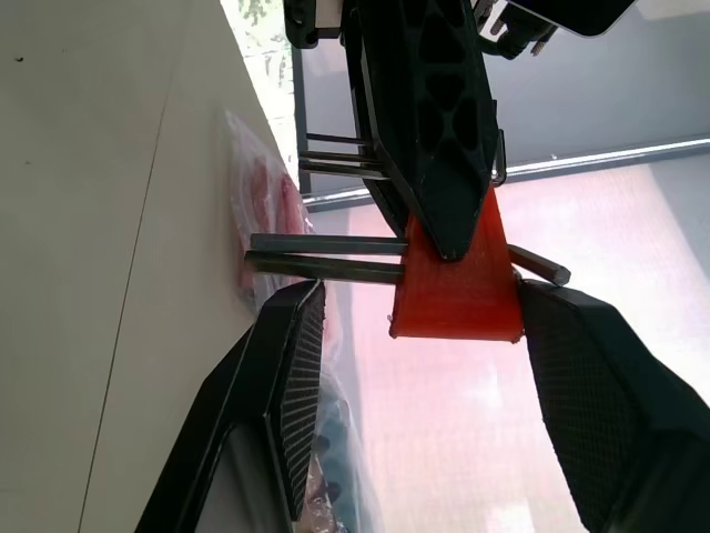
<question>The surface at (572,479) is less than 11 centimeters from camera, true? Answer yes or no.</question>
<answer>yes</answer>
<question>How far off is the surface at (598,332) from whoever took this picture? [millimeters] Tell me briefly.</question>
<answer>The distance between the lens and the surface at (598,332) is 70 millimeters.</answer>
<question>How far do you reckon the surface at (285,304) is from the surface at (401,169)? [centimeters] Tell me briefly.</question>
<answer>The straight-line distance between the surface at (285,304) and the surface at (401,169) is 3.7 centimeters.</answer>
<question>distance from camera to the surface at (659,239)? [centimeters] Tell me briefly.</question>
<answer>Relative to the camera, the surface at (659,239) sits at a depth of 86.3 centimeters.</answer>
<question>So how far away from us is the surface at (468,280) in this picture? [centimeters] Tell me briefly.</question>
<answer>The camera is separated from the surface at (468,280) by 9.8 centimeters.</answer>
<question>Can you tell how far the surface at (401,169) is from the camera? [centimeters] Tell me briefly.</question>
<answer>The surface at (401,169) appears at a camera distance of 9.3 centimeters.</answer>
